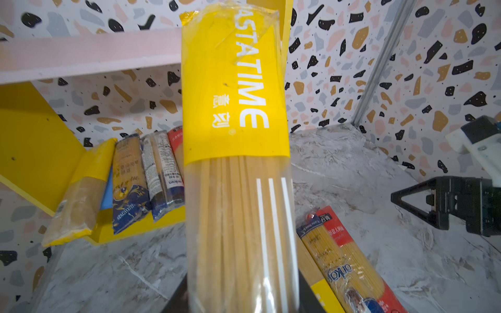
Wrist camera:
Judging by the image, how wide do you think the yellow-wrapped pack @ 75,216 is?
A) 83 mm
B) 152 mm

A)

Please tell me the depth of the yellow-wrapped pack @ 75,216 as seen from the camera.
A) 1148 mm
B) 187 mm
C) 342 mm
D) 627 mm

C)

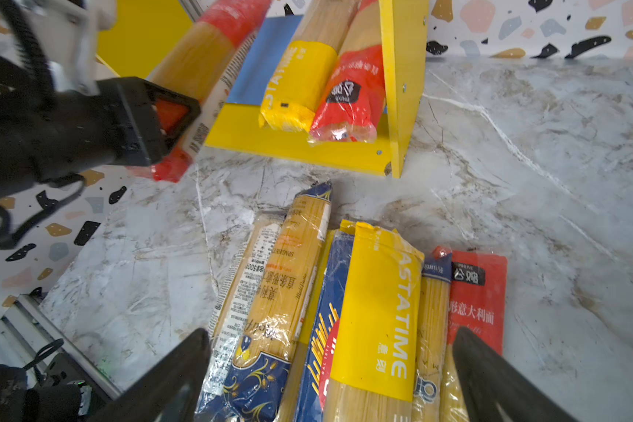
Judging by the image, how wide do you think the yellow PASTATIME pack @ 375,349 is?
A) 163 mm
B) 77 mm

B)

Please tell me the depth of the yellow PASTATIME pack @ 375,349 as seen from the camera.
A) 387 mm
B) 237 mm
C) 145 mm

B)

